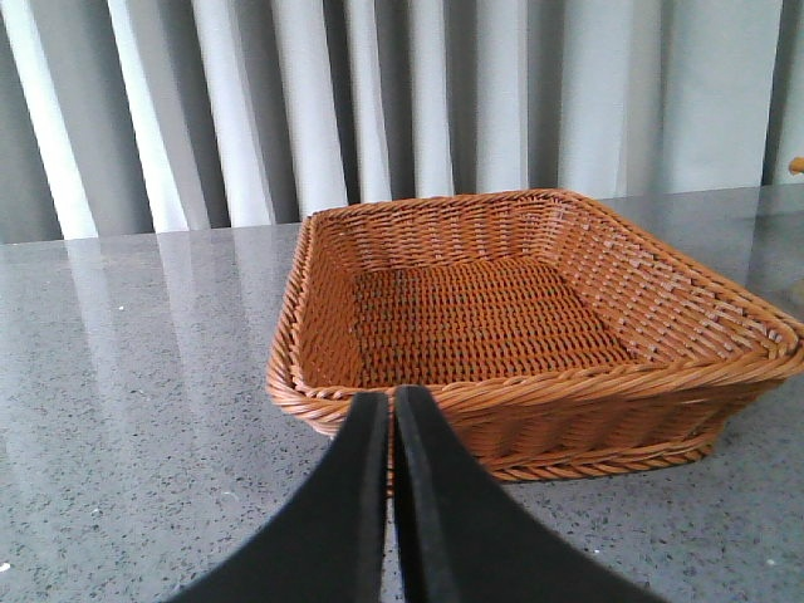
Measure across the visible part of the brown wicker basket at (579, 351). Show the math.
True size: about 25.7 cm
Edges: (290, 274), (761, 391)
Size in the image = sqrt((761 - 290)^2 + (391 - 274)^2) = 485 px
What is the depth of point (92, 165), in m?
0.72
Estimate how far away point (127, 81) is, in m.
0.69
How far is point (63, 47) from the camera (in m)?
0.67
